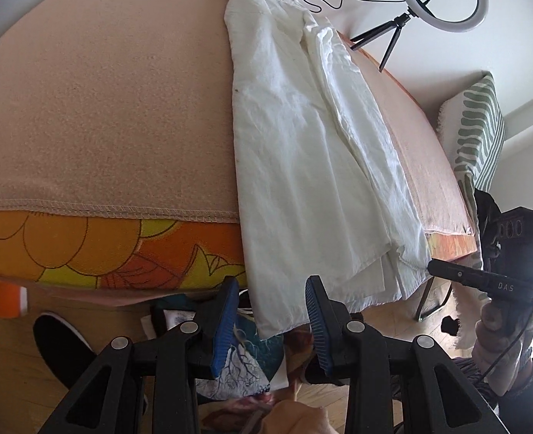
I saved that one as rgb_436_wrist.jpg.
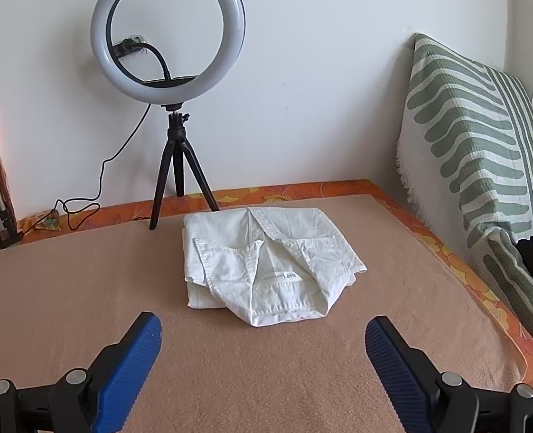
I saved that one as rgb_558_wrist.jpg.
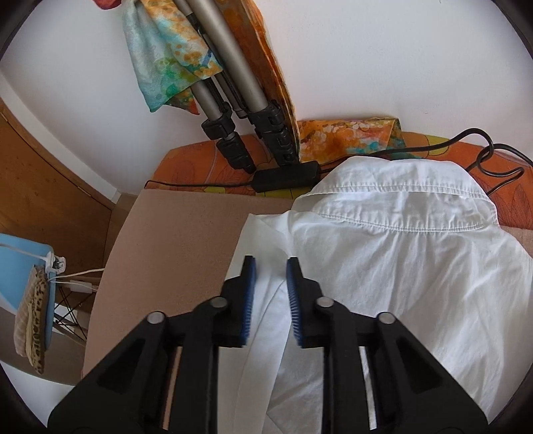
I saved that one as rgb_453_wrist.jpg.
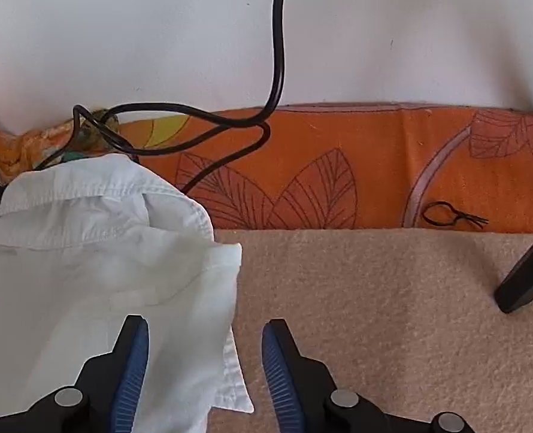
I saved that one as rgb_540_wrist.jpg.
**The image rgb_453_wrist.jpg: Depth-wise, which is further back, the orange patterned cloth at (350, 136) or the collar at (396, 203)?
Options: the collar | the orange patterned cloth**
the orange patterned cloth

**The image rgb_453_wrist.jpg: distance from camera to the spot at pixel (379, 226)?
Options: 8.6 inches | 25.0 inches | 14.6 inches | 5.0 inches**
5.0 inches

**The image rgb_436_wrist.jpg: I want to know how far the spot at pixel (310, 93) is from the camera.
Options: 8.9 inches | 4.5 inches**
8.9 inches

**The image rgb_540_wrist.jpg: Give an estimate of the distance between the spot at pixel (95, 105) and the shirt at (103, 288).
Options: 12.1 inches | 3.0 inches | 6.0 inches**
6.0 inches

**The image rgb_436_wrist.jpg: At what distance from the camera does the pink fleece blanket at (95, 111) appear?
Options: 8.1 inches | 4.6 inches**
4.6 inches

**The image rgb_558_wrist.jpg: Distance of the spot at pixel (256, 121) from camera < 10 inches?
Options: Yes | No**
No

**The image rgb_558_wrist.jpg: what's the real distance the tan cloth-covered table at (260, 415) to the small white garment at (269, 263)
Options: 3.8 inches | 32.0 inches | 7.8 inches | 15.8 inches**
7.8 inches

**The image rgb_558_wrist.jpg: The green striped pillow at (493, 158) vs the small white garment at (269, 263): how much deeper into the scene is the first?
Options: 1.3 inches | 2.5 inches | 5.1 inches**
5.1 inches

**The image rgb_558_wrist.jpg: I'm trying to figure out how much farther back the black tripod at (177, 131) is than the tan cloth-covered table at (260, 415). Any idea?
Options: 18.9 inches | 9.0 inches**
9.0 inches

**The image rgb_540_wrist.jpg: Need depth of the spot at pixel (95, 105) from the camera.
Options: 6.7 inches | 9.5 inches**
9.5 inches

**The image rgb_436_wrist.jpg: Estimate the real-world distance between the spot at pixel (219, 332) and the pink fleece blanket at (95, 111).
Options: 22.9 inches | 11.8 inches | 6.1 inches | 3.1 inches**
6.1 inches

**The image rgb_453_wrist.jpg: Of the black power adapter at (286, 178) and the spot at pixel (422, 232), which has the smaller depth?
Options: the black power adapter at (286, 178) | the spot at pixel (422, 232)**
the spot at pixel (422, 232)

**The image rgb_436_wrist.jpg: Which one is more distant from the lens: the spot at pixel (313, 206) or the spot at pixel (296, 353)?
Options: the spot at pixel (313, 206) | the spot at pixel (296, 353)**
the spot at pixel (296, 353)

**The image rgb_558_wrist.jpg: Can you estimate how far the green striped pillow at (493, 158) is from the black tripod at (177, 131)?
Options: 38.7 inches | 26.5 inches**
26.5 inches

